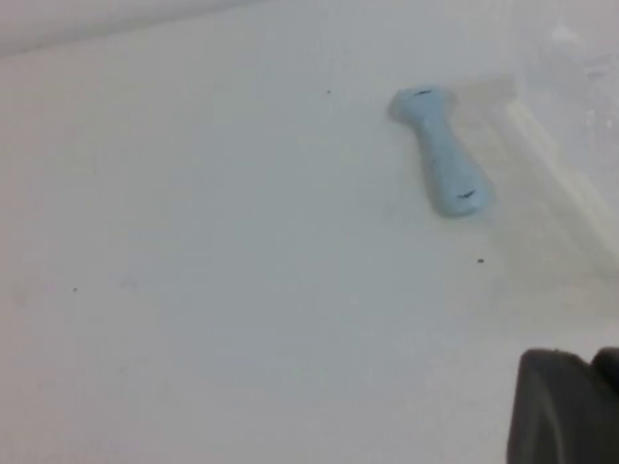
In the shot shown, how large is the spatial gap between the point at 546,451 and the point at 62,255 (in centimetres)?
42.3

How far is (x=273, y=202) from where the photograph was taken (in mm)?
486

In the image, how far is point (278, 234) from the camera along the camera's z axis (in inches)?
17.92

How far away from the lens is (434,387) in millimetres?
333

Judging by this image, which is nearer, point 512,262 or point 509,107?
point 512,262

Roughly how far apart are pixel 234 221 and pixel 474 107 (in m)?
0.177

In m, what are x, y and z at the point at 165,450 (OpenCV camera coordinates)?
(-0.060, 0.091, 0.334)

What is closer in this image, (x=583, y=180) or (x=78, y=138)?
(x=583, y=180)

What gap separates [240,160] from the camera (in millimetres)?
542

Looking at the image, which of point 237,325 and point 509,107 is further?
point 509,107

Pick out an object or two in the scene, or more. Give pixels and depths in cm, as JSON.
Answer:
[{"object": "fork handle", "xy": [441, 157], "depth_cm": 47.9}]

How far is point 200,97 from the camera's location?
0.650 m

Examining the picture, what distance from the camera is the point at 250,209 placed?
0.484 metres

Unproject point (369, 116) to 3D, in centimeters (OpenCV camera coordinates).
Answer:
(4.1, -7.9, 55.4)

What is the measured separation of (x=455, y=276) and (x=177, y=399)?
14.3 cm

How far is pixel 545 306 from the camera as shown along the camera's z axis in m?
0.358

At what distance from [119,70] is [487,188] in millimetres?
420

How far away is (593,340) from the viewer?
33.6 cm
